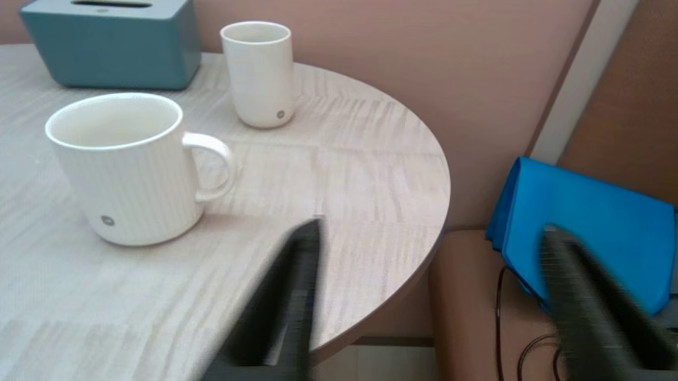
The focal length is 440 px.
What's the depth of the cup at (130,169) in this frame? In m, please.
I'd estimate 0.310 m.
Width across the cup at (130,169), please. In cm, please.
Roughly 9.8 cm.
